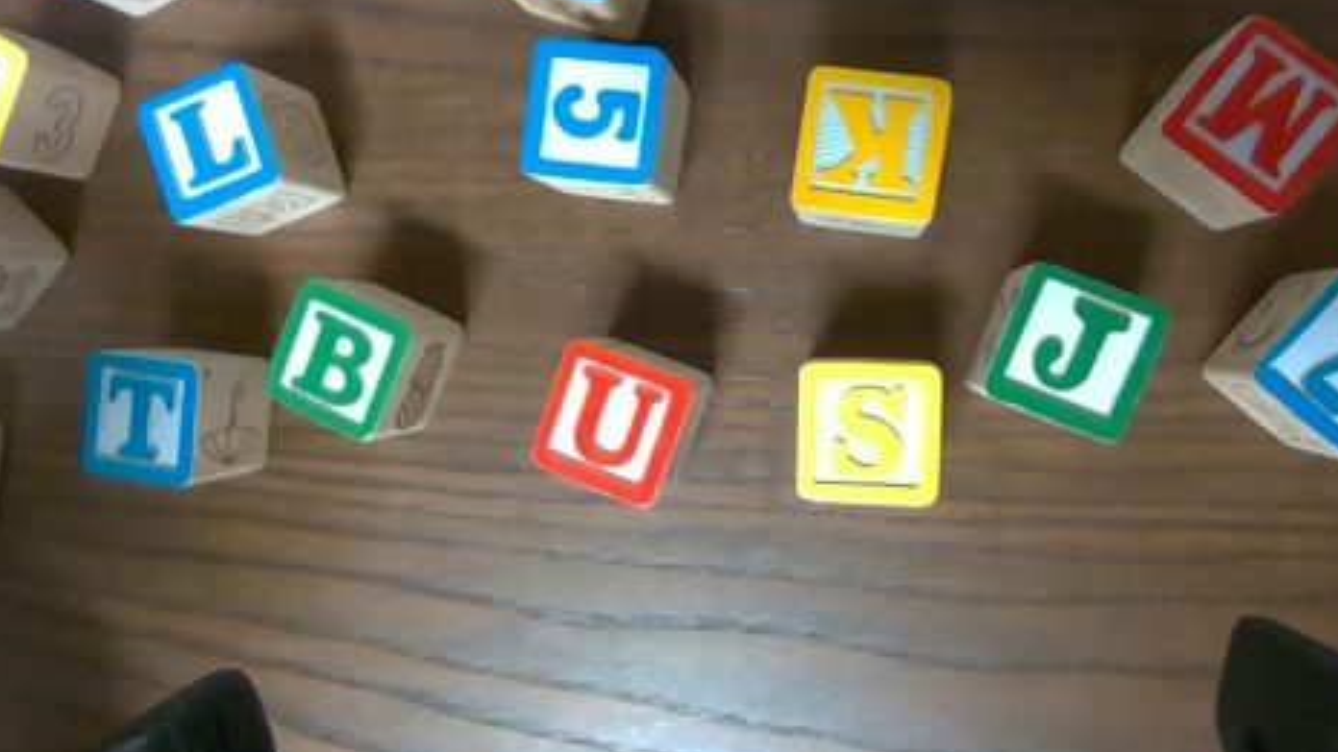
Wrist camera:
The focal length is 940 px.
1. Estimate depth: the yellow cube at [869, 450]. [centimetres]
19.9 centimetres
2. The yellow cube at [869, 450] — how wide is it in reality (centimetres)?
3.0 centimetres
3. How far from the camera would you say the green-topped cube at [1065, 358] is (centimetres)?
19.2 centimetres
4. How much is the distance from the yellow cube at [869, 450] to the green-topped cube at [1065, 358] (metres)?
0.044 metres
